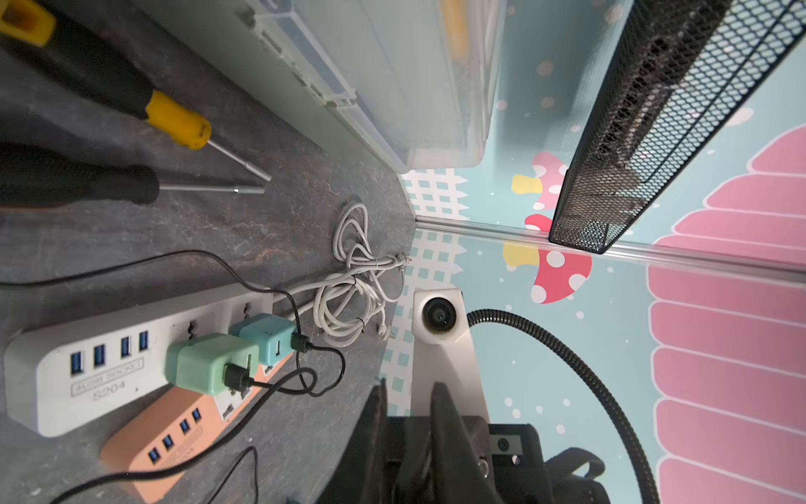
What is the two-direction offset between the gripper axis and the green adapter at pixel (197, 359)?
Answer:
Aligning the claw with the green adapter at pixel (197, 359) in the gripper's frame takes 14.2 cm left and 6.3 cm down.
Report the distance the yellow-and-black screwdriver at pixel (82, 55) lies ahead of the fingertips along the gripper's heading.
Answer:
The yellow-and-black screwdriver at pixel (82, 55): 10.7 cm.
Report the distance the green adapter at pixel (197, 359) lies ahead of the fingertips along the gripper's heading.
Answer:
The green adapter at pixel (197, 359): 7.5 cm.
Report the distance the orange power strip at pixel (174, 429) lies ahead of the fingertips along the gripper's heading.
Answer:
The orange power strip at pixel (174, 429): 6.9 cm.
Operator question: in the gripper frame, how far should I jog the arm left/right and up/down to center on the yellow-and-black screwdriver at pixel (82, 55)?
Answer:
Move 16.6 cm left and 10.4 cm up.
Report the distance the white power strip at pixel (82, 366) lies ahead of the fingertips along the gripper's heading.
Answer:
The white power strip at pixel (82, 366): 5.0 cm.
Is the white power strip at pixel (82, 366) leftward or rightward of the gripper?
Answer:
Left, that's it.
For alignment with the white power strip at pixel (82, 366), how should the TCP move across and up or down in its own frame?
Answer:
It's 18.3 cm left and 4.1 cm down in the gripper's frame.
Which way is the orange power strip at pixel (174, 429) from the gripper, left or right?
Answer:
From what I can see, left.
